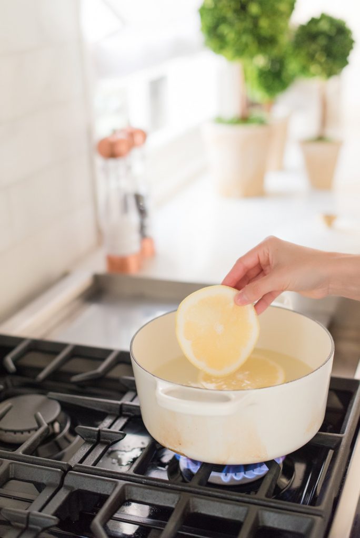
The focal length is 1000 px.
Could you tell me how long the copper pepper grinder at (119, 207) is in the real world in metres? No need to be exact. 0.2 metres.
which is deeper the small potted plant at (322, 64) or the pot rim The small potted plant.
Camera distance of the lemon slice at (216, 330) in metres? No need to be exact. 1.1 metres.
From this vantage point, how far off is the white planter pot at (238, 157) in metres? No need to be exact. 2.1 metres.
